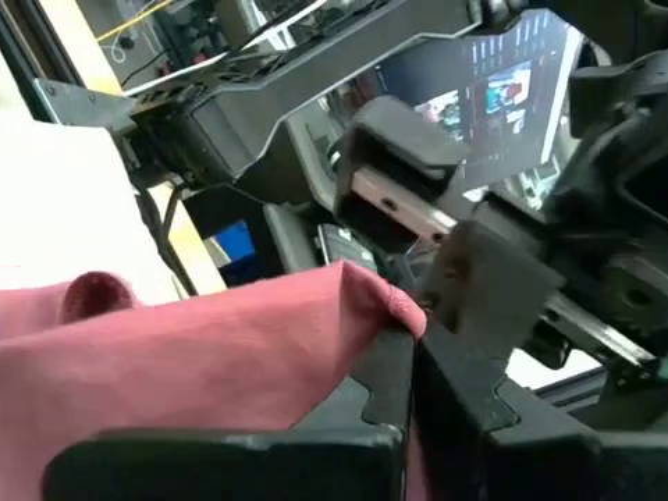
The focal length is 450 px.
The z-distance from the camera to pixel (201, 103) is 374 mm.
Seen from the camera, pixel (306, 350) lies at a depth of 93 mm.
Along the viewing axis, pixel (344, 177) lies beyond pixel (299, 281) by 51 mm.
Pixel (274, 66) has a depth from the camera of 401 mm.
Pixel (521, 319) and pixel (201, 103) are 333 mm apart.
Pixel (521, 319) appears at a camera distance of 114 mm.
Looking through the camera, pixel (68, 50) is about 459 mm away.
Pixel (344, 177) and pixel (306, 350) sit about 71 mm from each other.
